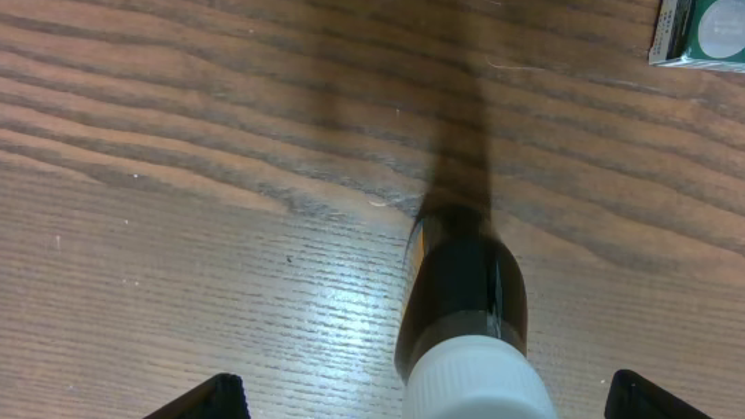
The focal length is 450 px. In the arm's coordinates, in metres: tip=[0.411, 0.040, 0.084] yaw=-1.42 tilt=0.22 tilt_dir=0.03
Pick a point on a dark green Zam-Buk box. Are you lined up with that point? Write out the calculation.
Dark green Zam-Buk box: pixel (729, 30)
Where the gripper would land: (412, 396)
Error right in the image ≈ 0.102 m
Error up in the image ≈ 0.088 m
Image right, in the arm's axes = (cos(yaw), sin(yaw)) = (cos(-1.42), sin(-1.42)) = (0.150, -0.989)
Image up, in the arm's axes = (-sin(yaw), cos(yaw)) = (0.989, 0.150)
Move = error right × image right + error up × image up = 0.102 × (0.150, -0.989) + 0.088 × (0.989, 0.150) = (0.102, -0.088) m
Target = tip + move = (0.411, 0.040) + (0.102, -0.088) = (0.513, -0.048) m
Length of the move = √(0.102² + (-0.088)²) = 0.135 m
Lined up (within 0.02 m)? 0.135 ≥ 0.02, so no
